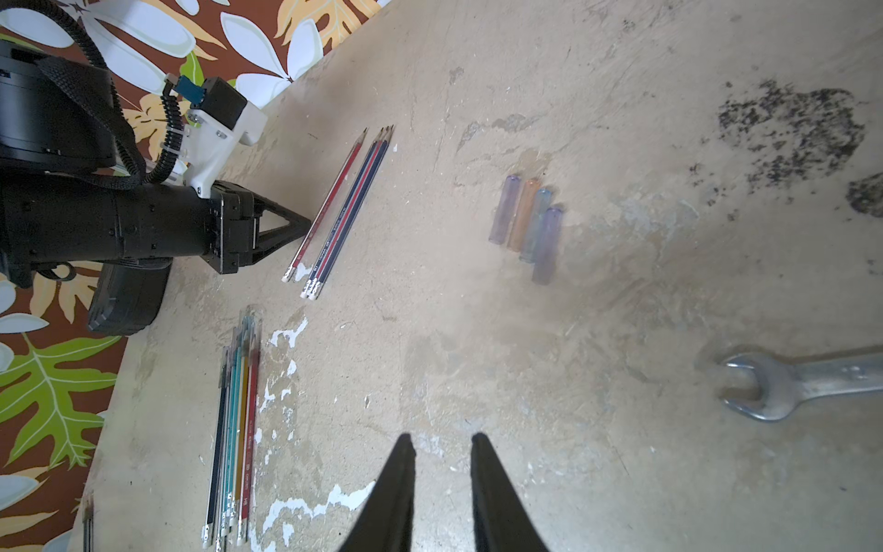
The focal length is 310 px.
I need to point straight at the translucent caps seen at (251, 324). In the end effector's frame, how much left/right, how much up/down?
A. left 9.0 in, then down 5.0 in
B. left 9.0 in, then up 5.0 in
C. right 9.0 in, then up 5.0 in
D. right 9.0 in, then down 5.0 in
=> A.
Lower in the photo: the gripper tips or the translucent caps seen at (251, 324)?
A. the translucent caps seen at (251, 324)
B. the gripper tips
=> B.
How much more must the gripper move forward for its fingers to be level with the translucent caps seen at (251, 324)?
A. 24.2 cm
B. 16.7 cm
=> A.
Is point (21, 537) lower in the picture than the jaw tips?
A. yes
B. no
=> A.
